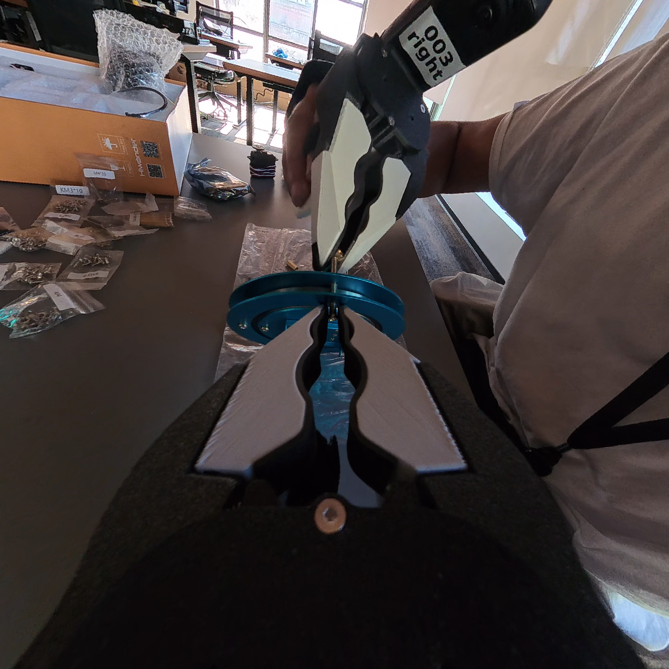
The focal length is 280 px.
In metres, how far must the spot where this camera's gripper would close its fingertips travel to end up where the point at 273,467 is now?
0.10

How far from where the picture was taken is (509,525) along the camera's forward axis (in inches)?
2.13

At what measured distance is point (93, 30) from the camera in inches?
59.68

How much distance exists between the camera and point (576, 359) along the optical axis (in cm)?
28.3

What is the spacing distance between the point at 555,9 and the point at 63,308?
3.54 metres

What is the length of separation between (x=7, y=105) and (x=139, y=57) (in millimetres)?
279

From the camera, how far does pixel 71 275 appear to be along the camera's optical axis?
25.5 centimetres

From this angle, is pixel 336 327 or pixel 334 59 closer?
pixel 336 327

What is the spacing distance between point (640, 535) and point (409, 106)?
1.274ft

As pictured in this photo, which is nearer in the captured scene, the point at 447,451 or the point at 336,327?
the point at 447,451

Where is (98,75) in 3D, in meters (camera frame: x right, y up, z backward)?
(-0.414, 0.456, -0.493)

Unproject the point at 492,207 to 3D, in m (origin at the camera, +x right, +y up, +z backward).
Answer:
(1.269, 1.020, -2.253)

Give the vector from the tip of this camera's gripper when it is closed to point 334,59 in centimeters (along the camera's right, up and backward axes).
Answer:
(-0.1, 164.5, -153.9)

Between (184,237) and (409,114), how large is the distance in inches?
10.71

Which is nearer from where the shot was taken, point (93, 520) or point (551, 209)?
point (93, 520)

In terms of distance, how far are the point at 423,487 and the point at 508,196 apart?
41.6 centimetres

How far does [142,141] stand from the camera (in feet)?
1.11

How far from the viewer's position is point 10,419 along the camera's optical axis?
16.8 cm

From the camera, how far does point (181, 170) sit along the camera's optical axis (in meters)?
0.42

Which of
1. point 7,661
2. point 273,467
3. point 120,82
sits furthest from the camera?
point 120,82

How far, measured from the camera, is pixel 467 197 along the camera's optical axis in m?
2.63

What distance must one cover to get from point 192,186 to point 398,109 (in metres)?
0.35

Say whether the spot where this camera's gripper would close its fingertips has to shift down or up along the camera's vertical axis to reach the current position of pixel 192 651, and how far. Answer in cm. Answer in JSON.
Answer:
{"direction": "down", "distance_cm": 5.7}

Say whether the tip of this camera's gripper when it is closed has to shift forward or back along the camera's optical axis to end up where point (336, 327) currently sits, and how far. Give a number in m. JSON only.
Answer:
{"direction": "forward", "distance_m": 0.040}

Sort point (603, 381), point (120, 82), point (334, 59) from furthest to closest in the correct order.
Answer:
point (334, 59)
point (120, 82)
point (603, 381)

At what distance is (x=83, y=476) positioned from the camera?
156 mm

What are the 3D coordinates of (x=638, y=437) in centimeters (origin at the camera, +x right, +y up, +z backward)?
(24.9, -8.5, -23.0)
